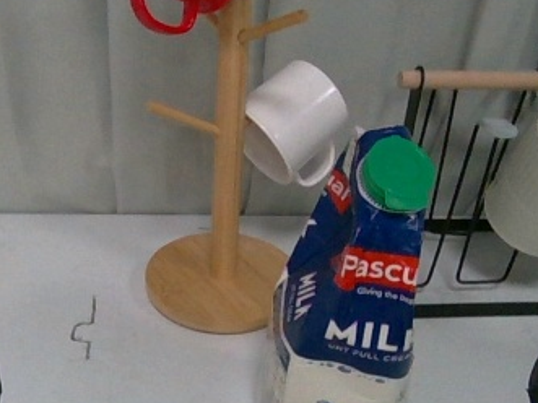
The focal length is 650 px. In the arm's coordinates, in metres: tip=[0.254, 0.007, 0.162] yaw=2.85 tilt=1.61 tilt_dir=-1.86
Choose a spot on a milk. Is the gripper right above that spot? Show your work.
Milk: pixel (342, 306)
Spot straight below the gripper: below the image
Gap right in the image: about 0.062 m
Gap up in the image: about 0.159 m
Image right, in the arm's axes = (cos(yaw), sin(yaw)) = (cos(2.85), sin(2.85)) = (-0.958, 0.287)
Image up, in the arm's axes = (-sin(yaw), cos(yaw)) = (-0.287, -0.958)
Move = gap right * image right + gap up * image up = 0.062 * (-0.958, 0.287) + 0.159 * (-0.287, -0.958) = (-0.105, -0.135) m
Target = tip + move = (0.254, 0.007) + (-0.105, -0.135) = (0.149, -0.128) m
Distance to move = sqrt((-0.105)^2 + (-0.135)^2) = 0.171 m
Lined up (within 0.02 m)? 0.171 >= 0.02, so no
